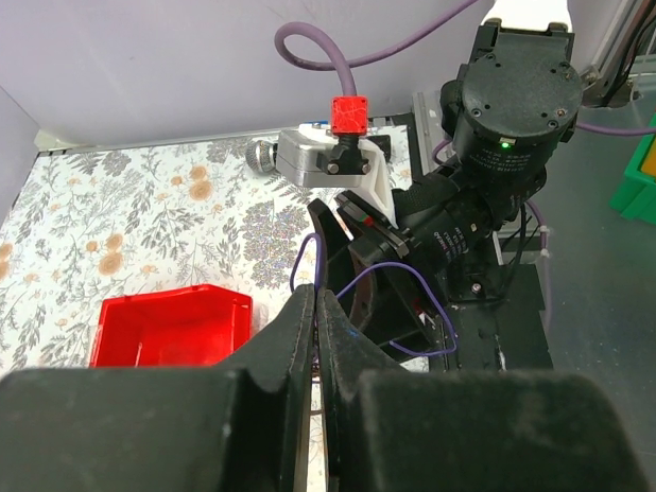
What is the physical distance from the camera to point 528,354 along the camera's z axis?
0.491 metres

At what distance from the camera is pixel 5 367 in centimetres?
57.1

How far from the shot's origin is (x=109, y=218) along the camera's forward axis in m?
0.686

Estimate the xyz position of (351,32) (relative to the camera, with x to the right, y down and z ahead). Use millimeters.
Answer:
(35, -317, 614)

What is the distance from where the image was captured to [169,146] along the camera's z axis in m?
0.755

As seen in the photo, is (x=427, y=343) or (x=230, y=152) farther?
(x=230, y=152)

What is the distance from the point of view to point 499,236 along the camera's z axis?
1.895 ft

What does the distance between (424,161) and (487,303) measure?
249 millimetres

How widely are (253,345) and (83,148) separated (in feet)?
2.875

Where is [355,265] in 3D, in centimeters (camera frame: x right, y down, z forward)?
(1.6, 1.2, 25.1)

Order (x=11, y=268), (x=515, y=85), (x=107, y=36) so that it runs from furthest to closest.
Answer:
1. (x=11, y=268)
2. (x=107, y=36)
3. (x=515, y=85)

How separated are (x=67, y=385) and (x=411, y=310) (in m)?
0.240

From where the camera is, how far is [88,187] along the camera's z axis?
2.398 feet

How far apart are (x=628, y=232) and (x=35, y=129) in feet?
3.415

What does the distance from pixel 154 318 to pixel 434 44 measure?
22.67 inches

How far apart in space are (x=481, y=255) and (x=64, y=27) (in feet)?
2.280

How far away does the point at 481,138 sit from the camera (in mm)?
221

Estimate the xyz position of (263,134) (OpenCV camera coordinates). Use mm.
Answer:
(-117, -203, 754)

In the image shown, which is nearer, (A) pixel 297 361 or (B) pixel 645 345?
(A) pixel 297 361

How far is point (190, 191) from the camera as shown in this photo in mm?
693

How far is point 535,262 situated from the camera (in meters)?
0.548

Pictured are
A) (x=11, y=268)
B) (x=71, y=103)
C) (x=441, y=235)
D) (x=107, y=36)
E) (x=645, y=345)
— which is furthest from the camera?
(x=71, y=103)
